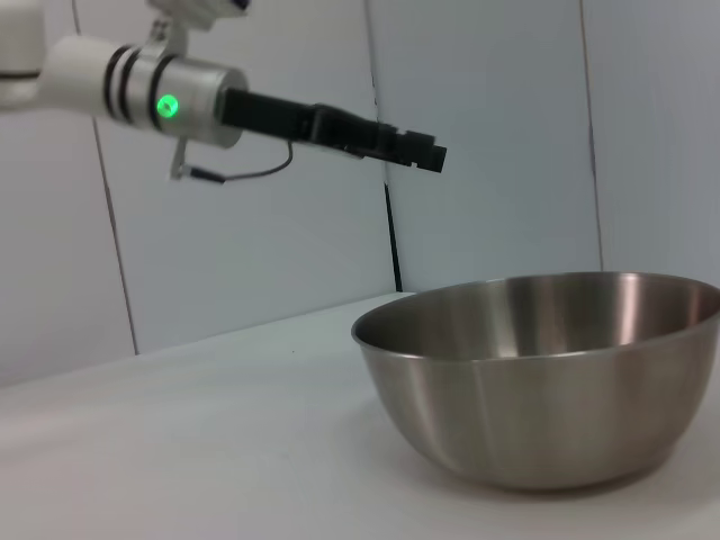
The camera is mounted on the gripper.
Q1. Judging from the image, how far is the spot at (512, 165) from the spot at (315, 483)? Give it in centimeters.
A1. 51.8

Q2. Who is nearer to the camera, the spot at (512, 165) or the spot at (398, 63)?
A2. spot at (512, 165)

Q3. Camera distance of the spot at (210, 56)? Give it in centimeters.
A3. 90.8

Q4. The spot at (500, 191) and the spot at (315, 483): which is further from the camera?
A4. spot at (500, 191)

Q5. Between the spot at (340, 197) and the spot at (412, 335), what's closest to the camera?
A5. spot at (412, 335)

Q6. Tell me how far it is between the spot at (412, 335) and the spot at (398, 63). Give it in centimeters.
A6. 59.9

